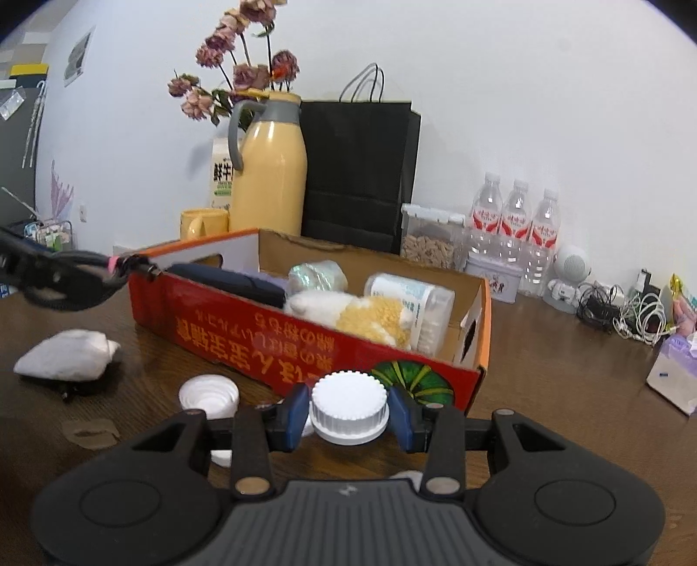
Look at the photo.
Depth check: is the white lid at pixel [209, 394] in front of the dark pouch at pixel [231, 279] from the camera's point of view?
yes
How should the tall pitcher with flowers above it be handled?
Keep it upright and move it slowly so it doesn't tip over.
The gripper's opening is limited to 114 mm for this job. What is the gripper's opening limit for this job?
The gripper's opening is limited to 114 mm.
How much more distant than the white ribbed cap at pixel [349, 403] is the yellow thermos at pixel [268, 174]? A rough figure will do. Use a full sentence.
The additional distance from the camera to the yellow thermos at pixel [268, 174], beyond the white ribbed cap at pixel [349, 403], is 36 cm.
I want to know how far the spot at pixel [349, 314] is from the camera. A rough figure will do. Use a full sentence.
The photo places the spot at pixel [349, 314] at a depth of 26 cm.
How far are the white lid at pixel [209, 394] and the surface at [141, 319] from each other? A rough figure will do. Use a full sentence.
The distance of the white lid at pixel [209, 394] from the surface at [141, 319] is about 15 cm.
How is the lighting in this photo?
The scene is lit well enough to make out the objects, with a bright wall behind and a darker table in front.
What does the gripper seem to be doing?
It seems to be picking up or moving a round white lid near an open red box.
